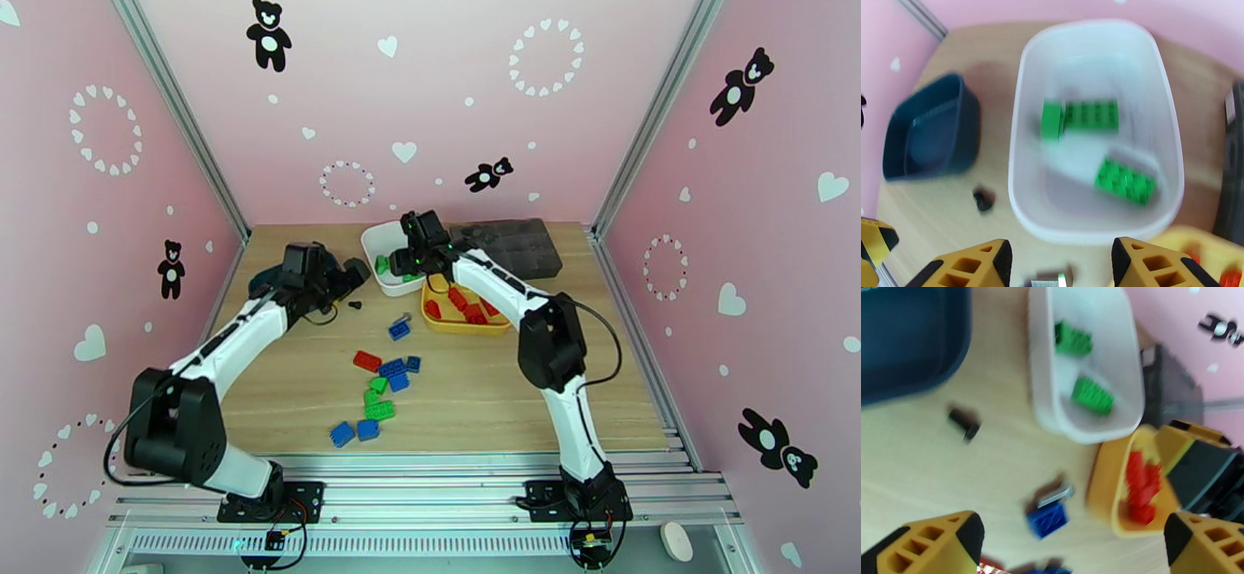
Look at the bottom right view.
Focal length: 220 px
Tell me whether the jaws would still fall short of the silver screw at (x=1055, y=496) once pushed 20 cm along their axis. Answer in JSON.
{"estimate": false}
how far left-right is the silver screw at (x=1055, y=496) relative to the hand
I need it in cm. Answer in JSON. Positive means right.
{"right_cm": -2.3}
